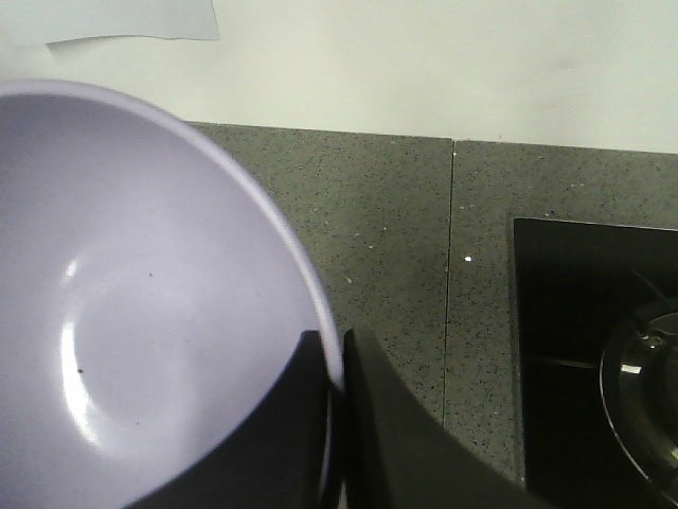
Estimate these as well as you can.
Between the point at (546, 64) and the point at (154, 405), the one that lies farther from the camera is the point at (546, 64).
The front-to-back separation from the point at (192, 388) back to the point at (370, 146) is 41.8 centimeters.
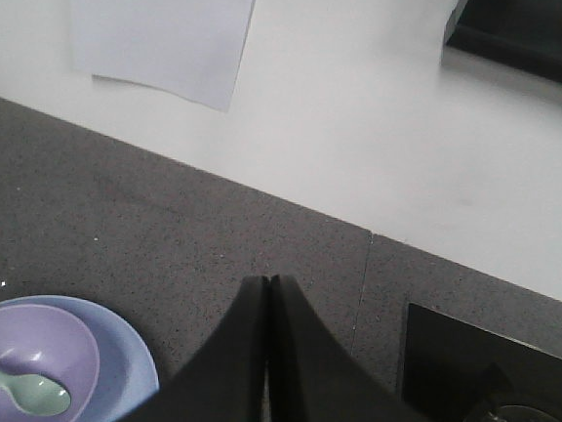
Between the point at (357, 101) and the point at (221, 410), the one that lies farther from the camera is the point at (357, 101).
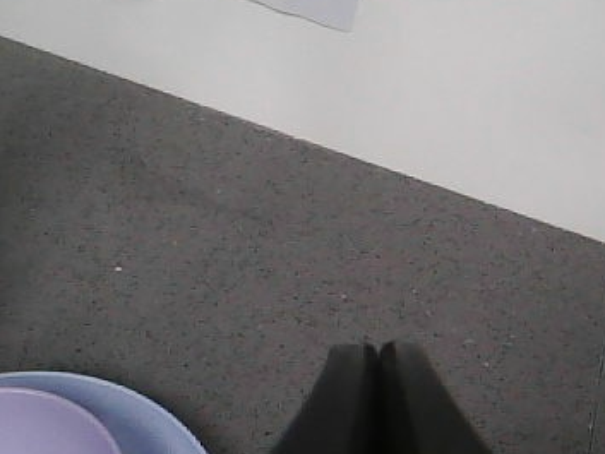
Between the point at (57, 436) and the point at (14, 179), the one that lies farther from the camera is the point at (14, 179).
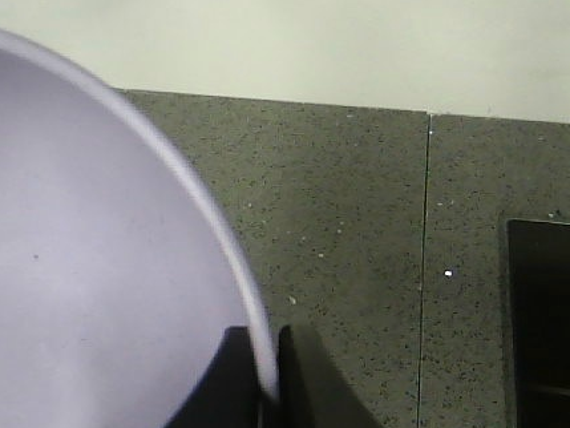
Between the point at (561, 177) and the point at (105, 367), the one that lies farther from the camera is the point at (561, 177).
